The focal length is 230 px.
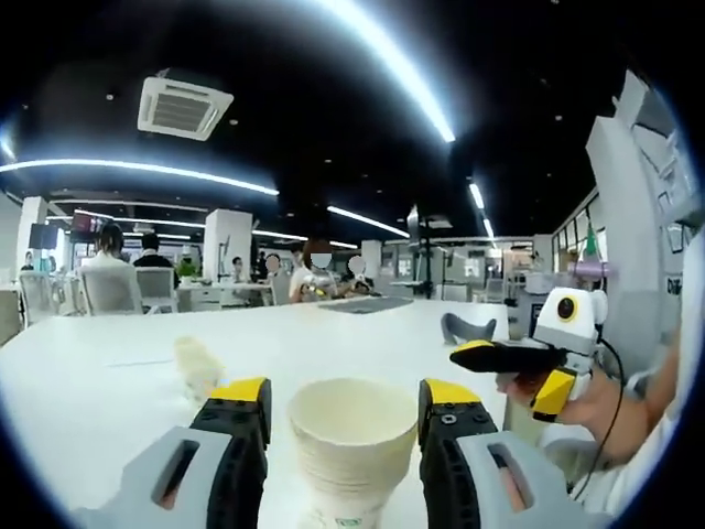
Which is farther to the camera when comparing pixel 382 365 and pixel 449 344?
pixel 449 344

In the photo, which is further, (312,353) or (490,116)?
(490,116)

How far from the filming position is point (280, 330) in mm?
758

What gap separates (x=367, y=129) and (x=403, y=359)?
8.757ft

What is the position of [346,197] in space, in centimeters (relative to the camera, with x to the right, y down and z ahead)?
(-9.8, -155.7, 445.3)

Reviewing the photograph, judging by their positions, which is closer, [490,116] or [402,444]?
[402,444]

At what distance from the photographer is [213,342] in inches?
21.48

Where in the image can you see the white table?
(100, 408)

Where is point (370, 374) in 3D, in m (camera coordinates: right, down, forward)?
(0.039, 0.196, 0.440)

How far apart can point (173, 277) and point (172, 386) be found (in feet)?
5.938

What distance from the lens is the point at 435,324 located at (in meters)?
0.884

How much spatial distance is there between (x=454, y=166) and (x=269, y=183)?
10.144 ft

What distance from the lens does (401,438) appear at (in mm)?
95

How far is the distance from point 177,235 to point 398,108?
18.268ft

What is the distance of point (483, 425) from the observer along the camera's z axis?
6.1 cm

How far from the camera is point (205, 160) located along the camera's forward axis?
2.593 meters

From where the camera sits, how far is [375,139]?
2568 millimetres

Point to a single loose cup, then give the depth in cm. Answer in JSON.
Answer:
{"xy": [198, 366], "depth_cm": 22.4}

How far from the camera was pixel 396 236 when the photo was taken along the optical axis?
17.235 ft
